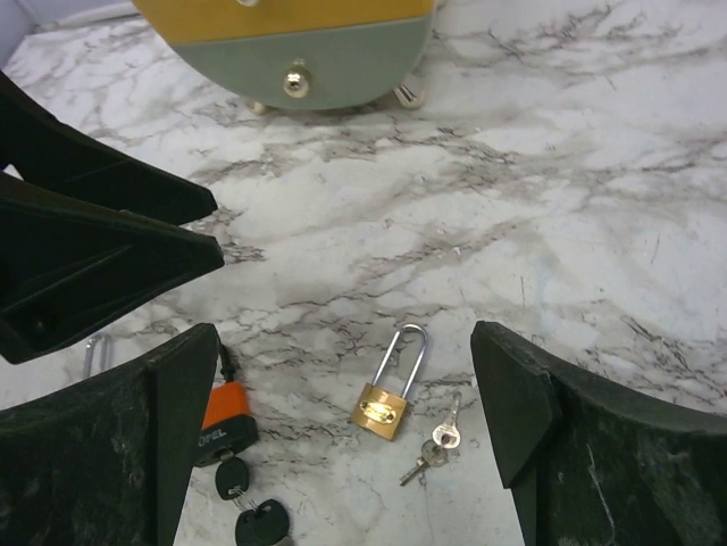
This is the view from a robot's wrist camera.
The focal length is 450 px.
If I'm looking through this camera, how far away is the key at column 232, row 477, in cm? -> 27.8 cm
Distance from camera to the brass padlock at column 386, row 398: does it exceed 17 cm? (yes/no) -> yes
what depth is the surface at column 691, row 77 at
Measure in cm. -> 31.5 cm
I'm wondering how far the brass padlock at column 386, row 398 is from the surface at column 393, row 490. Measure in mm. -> 53 mm
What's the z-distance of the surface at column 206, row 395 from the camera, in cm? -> 13.5 cm
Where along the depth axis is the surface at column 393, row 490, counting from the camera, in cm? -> 26.2 cm
